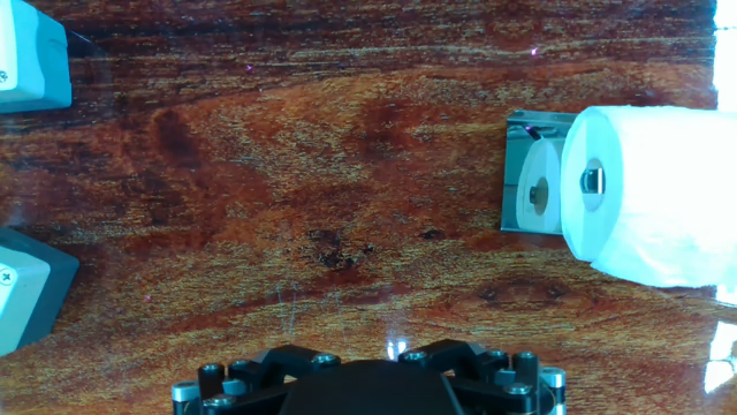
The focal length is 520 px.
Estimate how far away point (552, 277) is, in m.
0.448
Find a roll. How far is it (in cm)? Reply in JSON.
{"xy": [648, 171], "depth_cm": 32.8}
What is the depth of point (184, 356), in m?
0.444
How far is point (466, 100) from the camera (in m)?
0.444
